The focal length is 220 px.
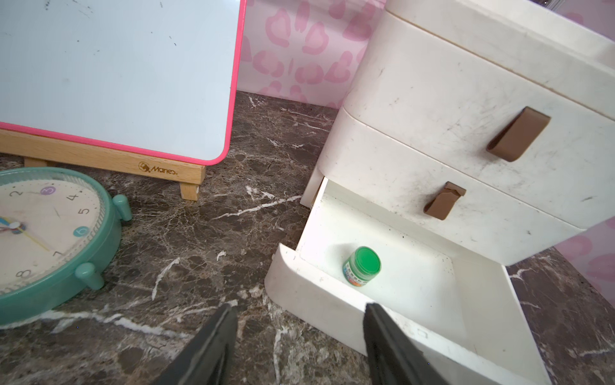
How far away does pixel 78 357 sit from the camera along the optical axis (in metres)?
0.162

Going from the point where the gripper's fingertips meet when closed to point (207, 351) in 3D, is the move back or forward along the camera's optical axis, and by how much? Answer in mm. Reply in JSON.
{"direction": "back", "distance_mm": 31}

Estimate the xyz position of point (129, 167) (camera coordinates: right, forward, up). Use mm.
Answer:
(-176, 222, 23)

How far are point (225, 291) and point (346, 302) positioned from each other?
124 mm

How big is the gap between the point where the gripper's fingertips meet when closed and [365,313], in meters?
0.029

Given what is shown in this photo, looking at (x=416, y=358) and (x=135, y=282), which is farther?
(x=135, y=282)

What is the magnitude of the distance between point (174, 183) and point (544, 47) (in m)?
0.365

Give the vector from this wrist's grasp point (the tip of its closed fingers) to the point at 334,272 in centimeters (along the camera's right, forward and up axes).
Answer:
(4.1, 16.7, -4.2)

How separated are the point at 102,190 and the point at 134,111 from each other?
0.259 ft

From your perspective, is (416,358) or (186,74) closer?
(416,358)

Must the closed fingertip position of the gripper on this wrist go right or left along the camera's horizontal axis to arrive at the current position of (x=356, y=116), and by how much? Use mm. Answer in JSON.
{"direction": "right", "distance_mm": 54}

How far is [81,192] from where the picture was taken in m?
0.210

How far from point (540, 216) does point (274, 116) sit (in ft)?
1.387

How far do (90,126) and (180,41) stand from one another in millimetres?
121

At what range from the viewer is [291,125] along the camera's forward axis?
46.1 cm

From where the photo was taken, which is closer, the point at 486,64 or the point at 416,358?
the point at 416,358

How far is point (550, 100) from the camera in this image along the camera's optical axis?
0.155 meters

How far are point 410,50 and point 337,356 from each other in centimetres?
26.3

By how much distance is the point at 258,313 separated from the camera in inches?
8.55

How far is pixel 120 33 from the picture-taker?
193 millimetres

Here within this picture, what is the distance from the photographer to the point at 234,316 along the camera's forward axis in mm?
84

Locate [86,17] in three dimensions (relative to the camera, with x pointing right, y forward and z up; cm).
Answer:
(-18.5, 18.5, 14.1)

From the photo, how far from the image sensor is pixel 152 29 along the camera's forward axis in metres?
0.194

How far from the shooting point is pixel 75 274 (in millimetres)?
168

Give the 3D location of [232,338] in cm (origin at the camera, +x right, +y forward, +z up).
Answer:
(-2.5, 7.9, -5.0)

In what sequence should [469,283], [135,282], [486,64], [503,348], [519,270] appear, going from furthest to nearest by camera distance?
[519,270]
[469,283]
[503,348]
[135,282]
[486,64]

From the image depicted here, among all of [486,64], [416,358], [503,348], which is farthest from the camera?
[503,348]
